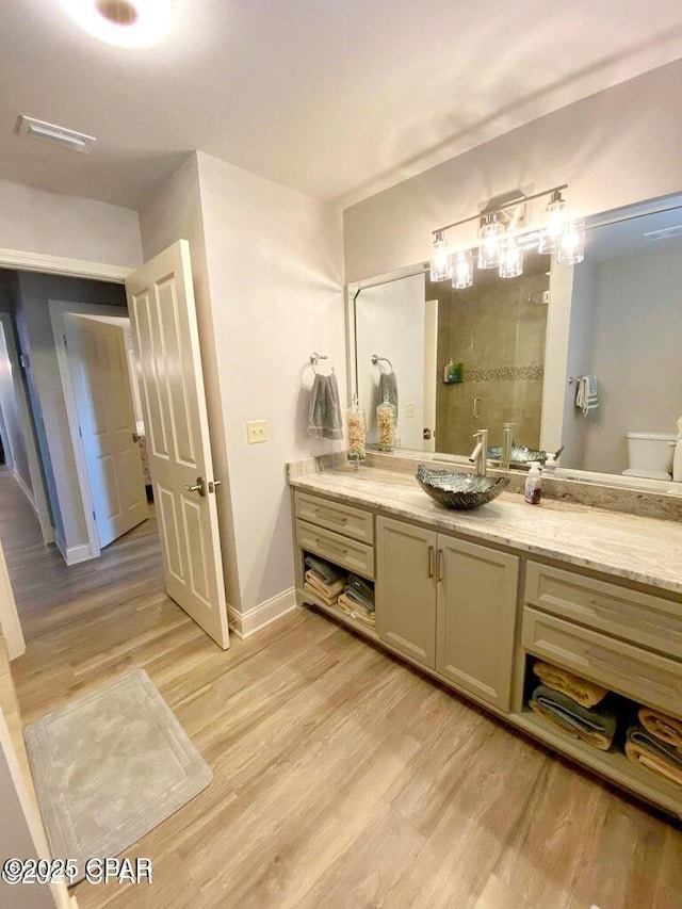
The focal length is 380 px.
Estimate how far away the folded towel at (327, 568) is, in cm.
230.9
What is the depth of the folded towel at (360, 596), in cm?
210.9
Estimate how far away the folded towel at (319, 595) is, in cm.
227.7
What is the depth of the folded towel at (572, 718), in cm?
135.5
